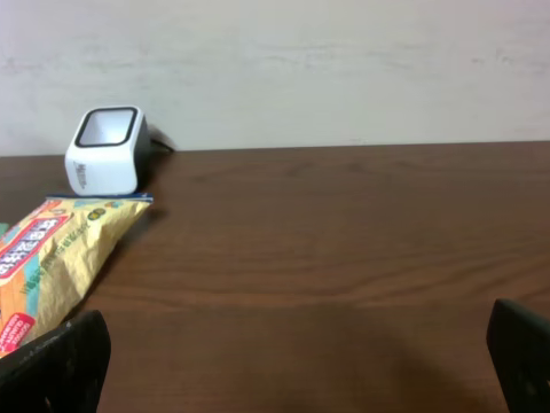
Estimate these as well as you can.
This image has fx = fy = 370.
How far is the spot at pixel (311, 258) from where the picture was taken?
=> 37.3 cm
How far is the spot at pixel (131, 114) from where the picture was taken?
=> 53.3 cm
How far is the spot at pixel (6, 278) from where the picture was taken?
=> 30.4 cm
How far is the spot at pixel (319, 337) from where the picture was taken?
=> 29.0 cm
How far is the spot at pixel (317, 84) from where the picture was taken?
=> 56.1 cm
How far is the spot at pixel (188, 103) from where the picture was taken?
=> 58.6 cm
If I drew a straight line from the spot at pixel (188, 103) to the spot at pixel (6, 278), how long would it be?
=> 36.5 cm
